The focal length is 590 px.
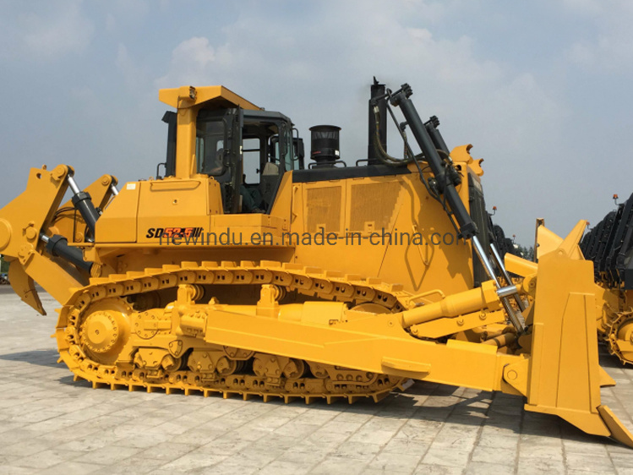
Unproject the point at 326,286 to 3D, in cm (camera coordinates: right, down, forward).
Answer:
(13, 62, 743)

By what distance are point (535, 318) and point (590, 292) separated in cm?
59

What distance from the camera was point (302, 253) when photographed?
330 inches

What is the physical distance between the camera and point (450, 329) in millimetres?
6698

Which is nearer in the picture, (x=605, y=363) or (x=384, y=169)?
(x=384, y=169)

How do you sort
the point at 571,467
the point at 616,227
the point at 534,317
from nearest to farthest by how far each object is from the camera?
the point at 571,467
the point at 534,317
the point at 616,227

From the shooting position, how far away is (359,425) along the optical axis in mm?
6410

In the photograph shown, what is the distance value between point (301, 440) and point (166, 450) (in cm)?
129

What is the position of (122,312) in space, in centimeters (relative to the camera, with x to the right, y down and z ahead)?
(-274, 106, 835)

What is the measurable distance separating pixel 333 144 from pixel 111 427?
16.0 ft

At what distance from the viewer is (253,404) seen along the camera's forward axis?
745 centimetres

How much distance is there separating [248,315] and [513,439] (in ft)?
10.9

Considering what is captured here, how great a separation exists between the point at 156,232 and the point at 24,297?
12.1 ft

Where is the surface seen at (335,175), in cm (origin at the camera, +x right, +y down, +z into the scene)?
(28, -88, 842)

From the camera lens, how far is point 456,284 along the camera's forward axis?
25.2 feet

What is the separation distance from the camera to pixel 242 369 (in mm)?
8040

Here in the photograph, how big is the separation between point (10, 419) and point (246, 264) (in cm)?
323

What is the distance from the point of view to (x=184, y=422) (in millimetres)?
6575

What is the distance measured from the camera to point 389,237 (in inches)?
315

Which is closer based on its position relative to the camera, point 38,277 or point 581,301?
point 581,301

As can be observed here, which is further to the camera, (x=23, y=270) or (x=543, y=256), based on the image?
(x=23, y=270)

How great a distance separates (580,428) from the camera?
5.91 metres

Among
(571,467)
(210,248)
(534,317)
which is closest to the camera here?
(571,467)
